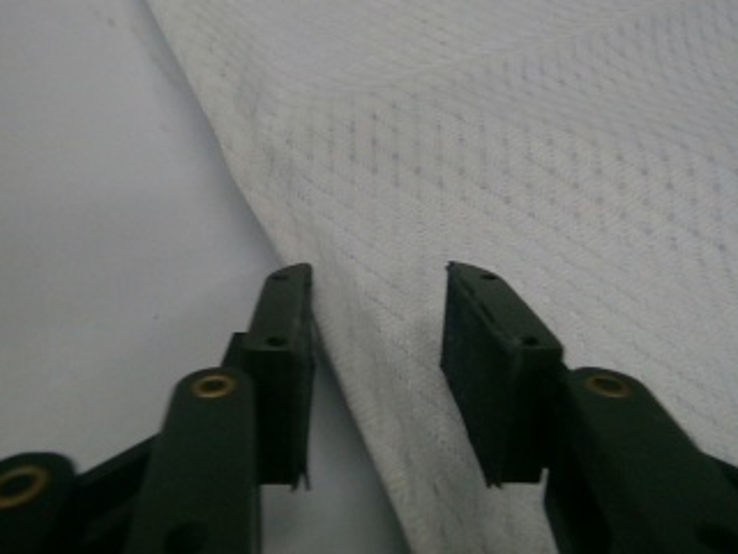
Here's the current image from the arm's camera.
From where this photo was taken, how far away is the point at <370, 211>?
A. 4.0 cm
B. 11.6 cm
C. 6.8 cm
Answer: B.
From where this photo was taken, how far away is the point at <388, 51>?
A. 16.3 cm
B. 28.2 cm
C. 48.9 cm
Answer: A.
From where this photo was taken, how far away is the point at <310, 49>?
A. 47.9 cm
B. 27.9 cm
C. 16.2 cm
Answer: C.
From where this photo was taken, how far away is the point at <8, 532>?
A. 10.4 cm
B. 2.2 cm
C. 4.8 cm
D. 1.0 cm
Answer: C.
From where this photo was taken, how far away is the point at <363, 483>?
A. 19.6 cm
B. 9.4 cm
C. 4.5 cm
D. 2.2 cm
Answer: B.
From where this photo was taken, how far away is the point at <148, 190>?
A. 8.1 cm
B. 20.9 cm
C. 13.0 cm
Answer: C.
